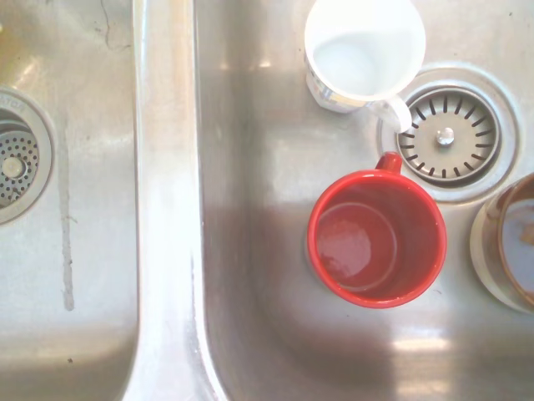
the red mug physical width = 4 inches
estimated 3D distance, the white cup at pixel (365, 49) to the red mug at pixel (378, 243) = 6 inches
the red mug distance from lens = 17 inches
